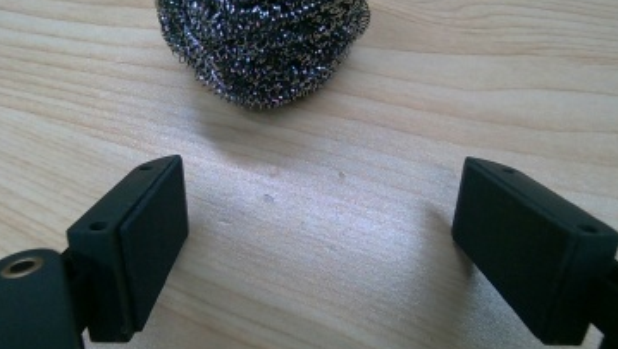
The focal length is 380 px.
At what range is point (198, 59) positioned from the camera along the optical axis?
0.099m

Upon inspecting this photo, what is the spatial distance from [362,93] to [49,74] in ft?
0.356

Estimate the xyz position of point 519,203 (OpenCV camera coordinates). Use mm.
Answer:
(40, 6, 73)

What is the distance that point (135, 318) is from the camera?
65mm

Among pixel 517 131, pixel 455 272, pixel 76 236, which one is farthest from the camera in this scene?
pixel 517 131

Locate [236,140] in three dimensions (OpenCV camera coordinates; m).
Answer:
(-0.023, -0.011, 0.116)

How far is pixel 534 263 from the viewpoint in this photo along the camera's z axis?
70 mm

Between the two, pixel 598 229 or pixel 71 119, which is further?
pixel 71 119

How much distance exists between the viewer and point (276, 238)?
0.103 meters

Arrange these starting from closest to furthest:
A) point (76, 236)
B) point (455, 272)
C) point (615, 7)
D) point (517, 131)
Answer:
1. point (76, 236)
2. point (455, 272)
3. point (517, 131)
4. point (615, 7)

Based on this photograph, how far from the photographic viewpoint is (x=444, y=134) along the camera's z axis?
0.399 ft

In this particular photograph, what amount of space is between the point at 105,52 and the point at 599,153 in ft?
0.554

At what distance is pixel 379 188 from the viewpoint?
112 millimetres

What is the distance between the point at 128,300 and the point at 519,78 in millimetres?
138

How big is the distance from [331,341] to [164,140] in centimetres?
7.6

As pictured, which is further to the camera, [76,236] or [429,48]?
[429,48]

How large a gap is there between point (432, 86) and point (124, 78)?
106 millimetres

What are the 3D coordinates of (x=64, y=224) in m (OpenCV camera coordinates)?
(-0.069, 0.014, 0.102)

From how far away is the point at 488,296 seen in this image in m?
0.100

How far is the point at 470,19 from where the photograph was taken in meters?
0.145

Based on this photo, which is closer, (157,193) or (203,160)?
(157,193)

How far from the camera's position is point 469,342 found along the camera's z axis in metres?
0.095

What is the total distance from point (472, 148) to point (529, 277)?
0.185ft
